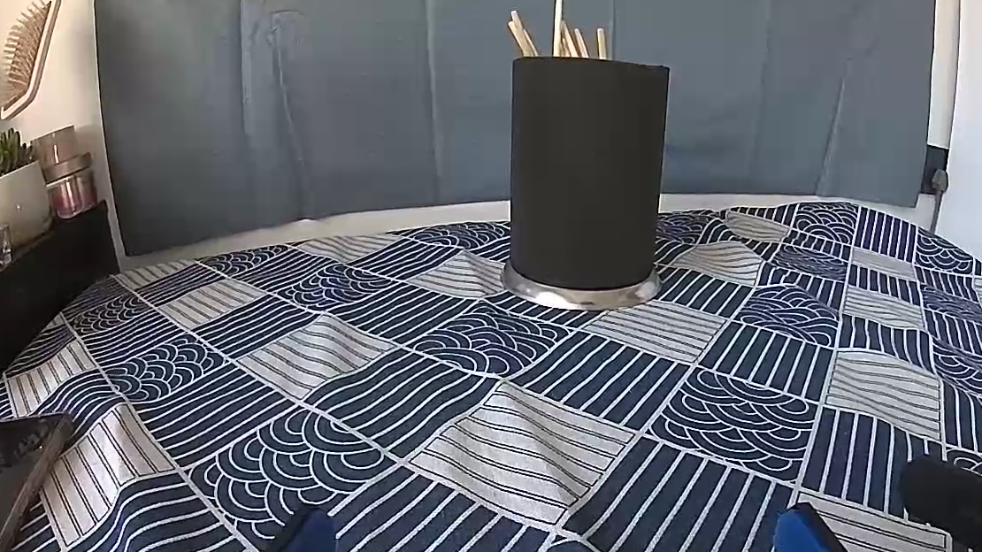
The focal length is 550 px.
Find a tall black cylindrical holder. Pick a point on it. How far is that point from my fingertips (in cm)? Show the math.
Where the fingertips would meet: at (551, 498), depth ≈ 13.1 cm
Tall black cylindrical holder: at (590, 120), depth ≈ 31.2 cm
Ahead = object depth − fingertip depth = 31.2 − 13.1 = 18.1 cm
Right of the fingertips ≈ 2.4 cm
Down from the fingertips ≈ -17.9 cm
Total distance = √(ahead² + right² + down²) = √(18.1² + 2.4² + (-17.9)²) = 25.6 cm
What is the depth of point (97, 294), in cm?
38.5
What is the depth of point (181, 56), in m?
0.412
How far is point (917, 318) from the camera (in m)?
0.378
